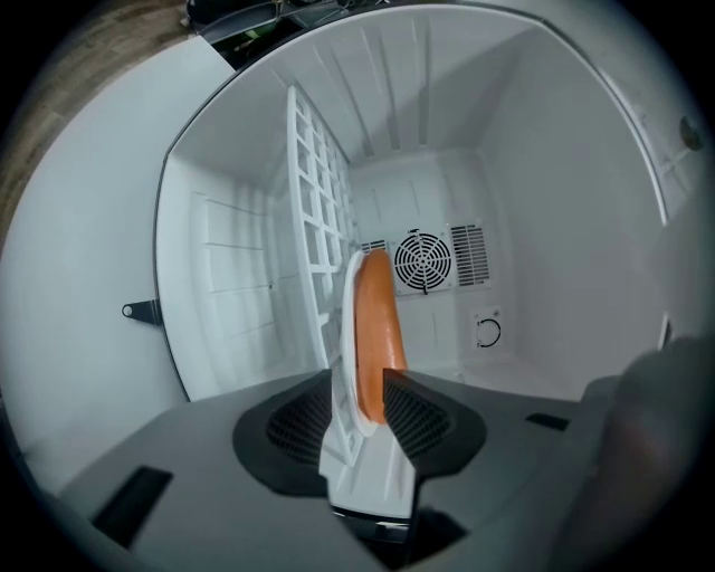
Input: What's the depth of the round fan grille at [421, 260] in this frame? In millimeters, please.
Output: 237 millimeters
Input: is the camera less than 500 millimeters away from the point at [288, 245]
Output: yes
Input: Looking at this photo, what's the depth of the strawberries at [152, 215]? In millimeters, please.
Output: I can't see the strawberries here.
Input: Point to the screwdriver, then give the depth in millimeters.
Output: I can't answer that: there isn't a screwdriver in the photo.
Input: Find a white plate. Give the pixel, then the depth in millimeters.
Output: [350, 370], 127 millimeters
